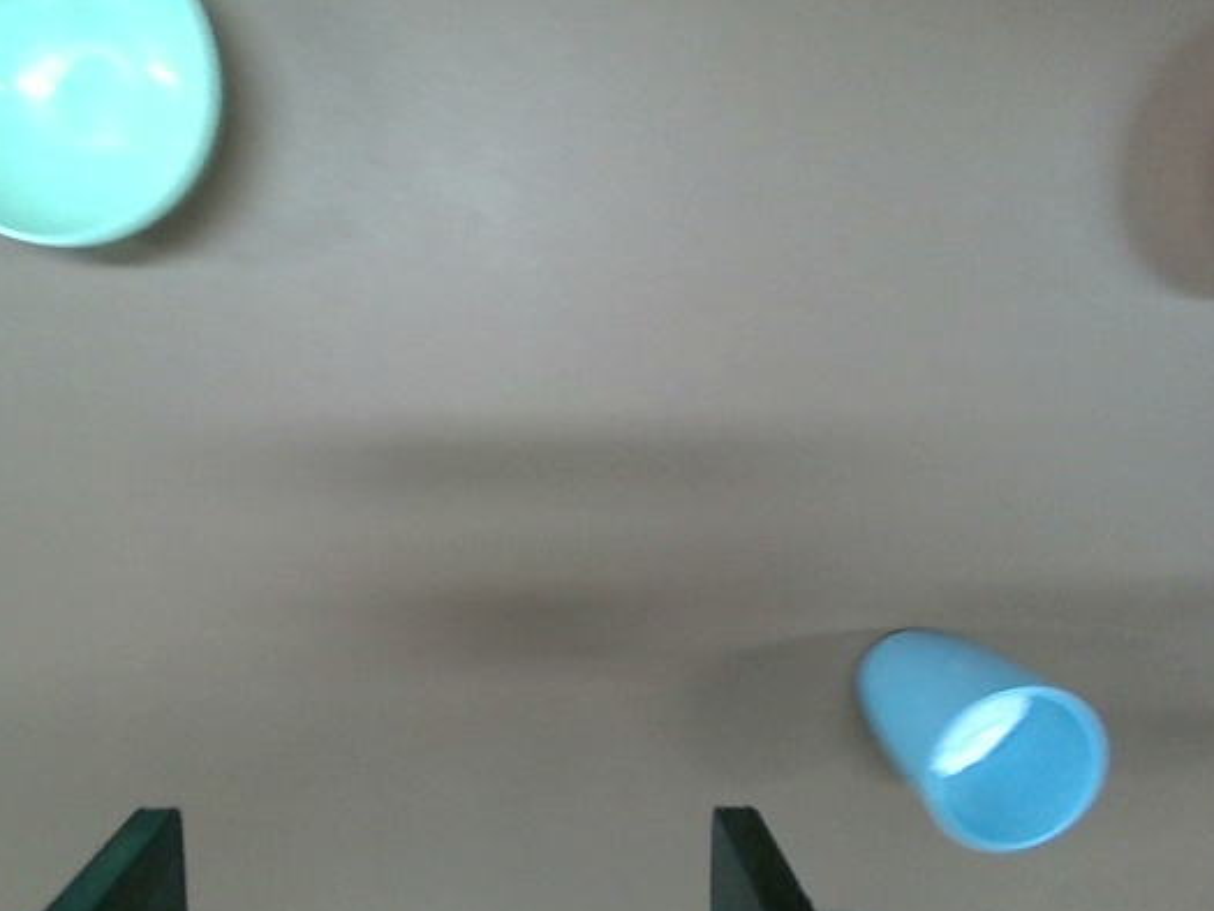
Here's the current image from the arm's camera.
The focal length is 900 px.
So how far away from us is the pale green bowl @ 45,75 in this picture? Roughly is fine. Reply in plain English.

Looks like 398 mm.

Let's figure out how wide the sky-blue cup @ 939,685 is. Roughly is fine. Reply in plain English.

About 75 mm, judging by the image.

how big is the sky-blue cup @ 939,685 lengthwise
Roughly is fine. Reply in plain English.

About 116 mm, I think.

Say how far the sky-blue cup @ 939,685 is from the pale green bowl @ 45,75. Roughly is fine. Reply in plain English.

Roughly 490 mm in a straight line.

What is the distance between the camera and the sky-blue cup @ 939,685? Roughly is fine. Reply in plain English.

408 mm from the camera.

